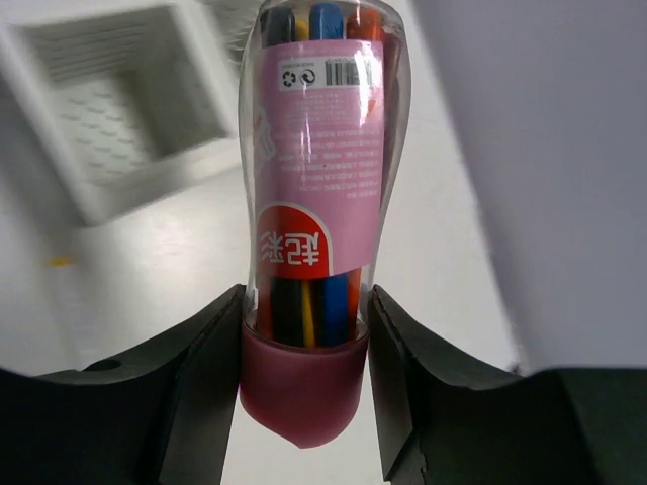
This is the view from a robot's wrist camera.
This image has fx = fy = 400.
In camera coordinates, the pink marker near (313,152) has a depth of 10 centimeters.
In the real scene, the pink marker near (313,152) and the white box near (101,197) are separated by 14 centimeters, point to point.
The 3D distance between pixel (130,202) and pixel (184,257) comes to 15 centimeters.
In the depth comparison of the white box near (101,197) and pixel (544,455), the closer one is pixel (544,455).
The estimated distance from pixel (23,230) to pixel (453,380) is 32 centimeters.
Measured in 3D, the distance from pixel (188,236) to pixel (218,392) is 26 centimeters.
